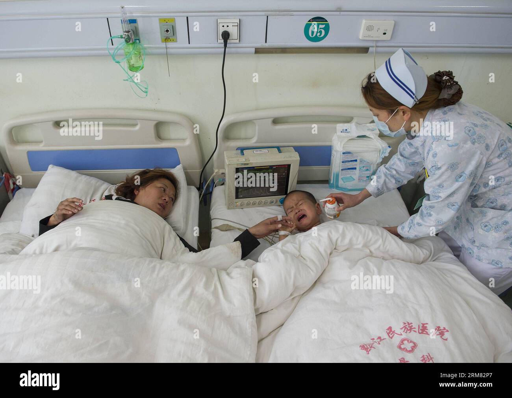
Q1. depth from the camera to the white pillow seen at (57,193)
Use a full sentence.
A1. The estimated depth of the white pillow seen at (57,193) from the camera is 1839 mm.

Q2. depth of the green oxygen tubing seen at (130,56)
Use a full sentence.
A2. The estimated depth of the green oxygen tubing seen at (130,56) from the camera is 1683 mm.

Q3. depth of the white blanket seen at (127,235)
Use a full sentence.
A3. The estimated depth of the white blanket seen at (127,235) from the camera is 1577 mm.

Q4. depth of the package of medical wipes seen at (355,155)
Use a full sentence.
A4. The estimated depth of the package of medical wipes seen at (355,155) from the camera is 1931 mm.

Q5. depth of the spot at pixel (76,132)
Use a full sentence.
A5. The estimated depth of the spot at pixel (76,132) from the camera is 1900 mm.

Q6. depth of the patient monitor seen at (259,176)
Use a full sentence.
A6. The estimated depth of the patient monitor seen at (259,176) from the camera is 1862 mm.

